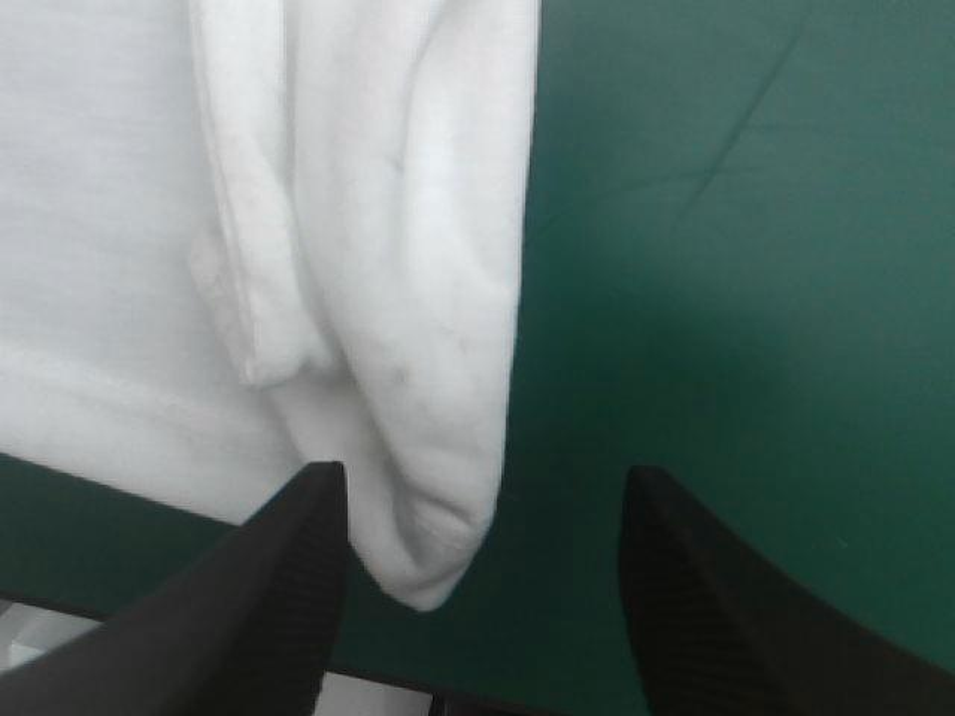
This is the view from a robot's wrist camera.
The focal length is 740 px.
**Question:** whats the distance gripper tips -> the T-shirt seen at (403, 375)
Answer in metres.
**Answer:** I'd put it at 0.028 m.

